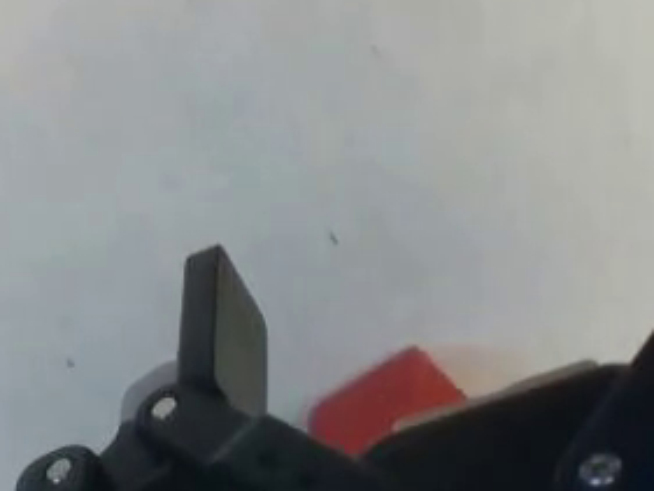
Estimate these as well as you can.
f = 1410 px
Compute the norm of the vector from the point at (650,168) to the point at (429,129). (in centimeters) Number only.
7.0

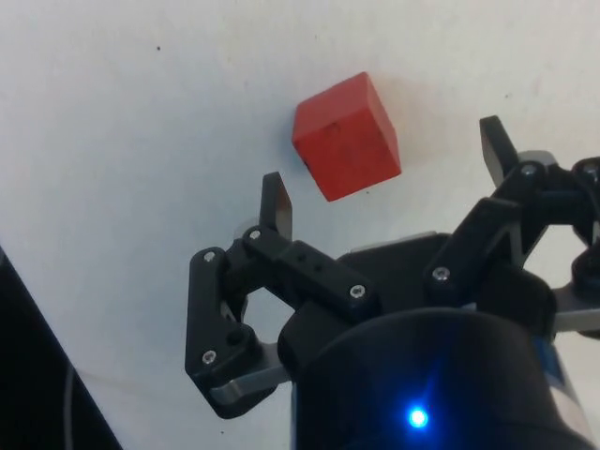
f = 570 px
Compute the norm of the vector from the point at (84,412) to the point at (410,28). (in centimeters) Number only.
48.6

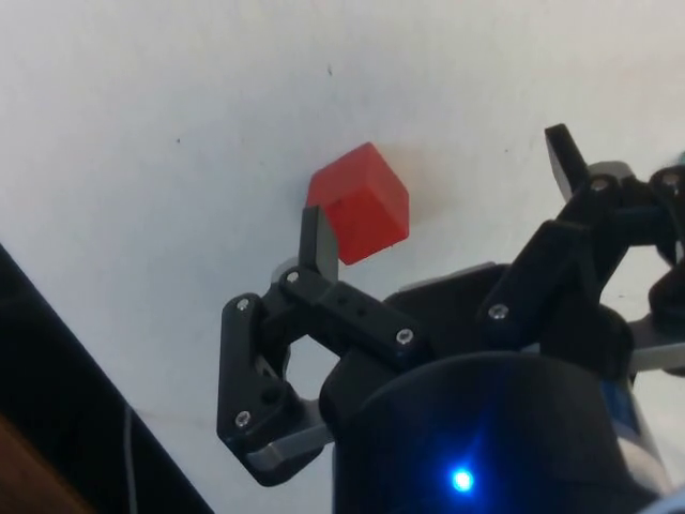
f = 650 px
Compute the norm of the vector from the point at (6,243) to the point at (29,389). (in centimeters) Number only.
24.0

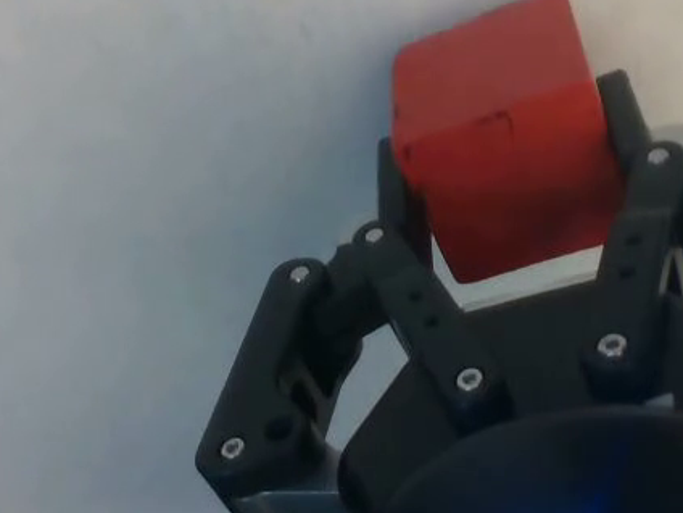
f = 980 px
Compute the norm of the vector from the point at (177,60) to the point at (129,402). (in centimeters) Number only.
16.1

